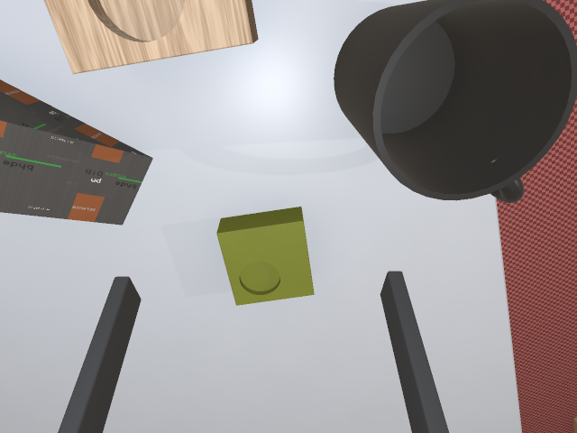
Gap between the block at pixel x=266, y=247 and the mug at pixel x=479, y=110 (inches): 2.7 in
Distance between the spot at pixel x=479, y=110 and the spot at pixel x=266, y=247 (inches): 6.2 in
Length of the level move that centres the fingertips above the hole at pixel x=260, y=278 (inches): 3.2 in
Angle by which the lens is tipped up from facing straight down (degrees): 27°
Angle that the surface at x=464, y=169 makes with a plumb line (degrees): 0°
